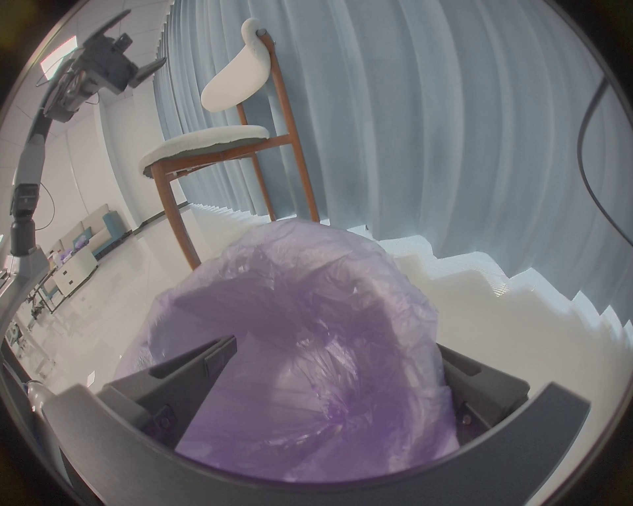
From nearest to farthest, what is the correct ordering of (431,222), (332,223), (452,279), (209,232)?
(452,279) → (431,222) → (332,223) → (209,232)

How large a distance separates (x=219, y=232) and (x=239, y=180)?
0.356 m

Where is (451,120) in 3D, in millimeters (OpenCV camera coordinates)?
(267, -260, 226)

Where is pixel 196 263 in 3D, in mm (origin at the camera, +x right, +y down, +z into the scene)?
(-295, 27, 368)

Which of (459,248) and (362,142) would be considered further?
(362,142)

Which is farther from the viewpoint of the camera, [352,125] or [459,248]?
[352,125]

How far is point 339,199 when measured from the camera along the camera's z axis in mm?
580

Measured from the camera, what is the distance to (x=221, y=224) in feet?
3.774

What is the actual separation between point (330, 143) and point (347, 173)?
0.367ft

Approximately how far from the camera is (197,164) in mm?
357

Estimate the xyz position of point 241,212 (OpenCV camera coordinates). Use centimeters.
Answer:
(-57.8, -30.5, 124.9)

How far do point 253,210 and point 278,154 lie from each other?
43.0 centimetres

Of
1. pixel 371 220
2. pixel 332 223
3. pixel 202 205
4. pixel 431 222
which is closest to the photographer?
pixel 431 222

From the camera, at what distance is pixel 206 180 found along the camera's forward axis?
1.408 meters

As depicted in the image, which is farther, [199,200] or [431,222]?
[199,200]

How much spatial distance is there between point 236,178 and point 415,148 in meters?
1.011

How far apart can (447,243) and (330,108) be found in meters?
0.508

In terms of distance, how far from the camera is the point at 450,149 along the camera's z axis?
26.7 centimetres

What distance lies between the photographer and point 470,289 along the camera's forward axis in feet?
1.127

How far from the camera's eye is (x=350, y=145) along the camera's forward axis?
484mm

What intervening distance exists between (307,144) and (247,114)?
358mm

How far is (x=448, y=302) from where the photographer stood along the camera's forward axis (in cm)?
33.4

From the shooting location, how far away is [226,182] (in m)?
1.137
